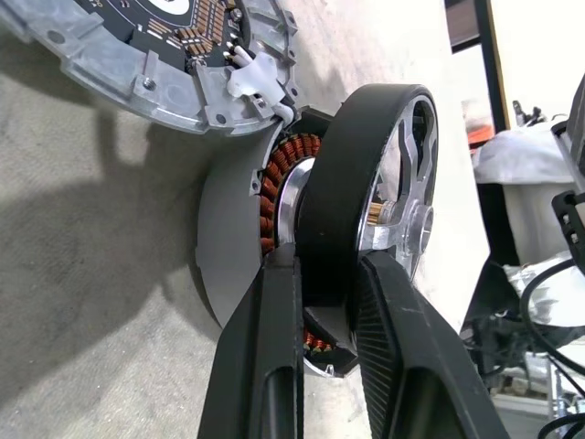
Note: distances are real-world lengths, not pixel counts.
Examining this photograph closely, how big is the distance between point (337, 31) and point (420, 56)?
0.731ft

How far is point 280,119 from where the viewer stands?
5.35 inches

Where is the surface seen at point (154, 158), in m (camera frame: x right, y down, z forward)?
(-0.048, -0.022, 0.121)

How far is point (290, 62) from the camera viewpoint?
0.147 metres

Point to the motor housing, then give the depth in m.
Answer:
[229, 248], 0.124 m

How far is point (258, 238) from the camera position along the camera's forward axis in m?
0.117

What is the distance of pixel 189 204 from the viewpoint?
133 millimetres

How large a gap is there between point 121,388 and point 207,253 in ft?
0.162

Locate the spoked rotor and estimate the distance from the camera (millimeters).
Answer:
(366,183), 87 millimeters

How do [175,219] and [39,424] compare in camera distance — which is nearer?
[39,424]

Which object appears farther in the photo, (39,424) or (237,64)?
(237,64)

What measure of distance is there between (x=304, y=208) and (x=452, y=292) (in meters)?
0.411

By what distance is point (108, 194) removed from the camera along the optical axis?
0.358 ft

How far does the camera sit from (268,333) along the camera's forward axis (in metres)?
0.064

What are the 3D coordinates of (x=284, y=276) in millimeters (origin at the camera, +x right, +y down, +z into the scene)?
(-2, 11, 77)

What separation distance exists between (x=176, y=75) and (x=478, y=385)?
10.7 cm

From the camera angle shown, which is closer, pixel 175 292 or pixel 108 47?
pixel 108 47

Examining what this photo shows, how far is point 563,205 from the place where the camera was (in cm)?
18.5

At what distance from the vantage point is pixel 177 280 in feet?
0.418
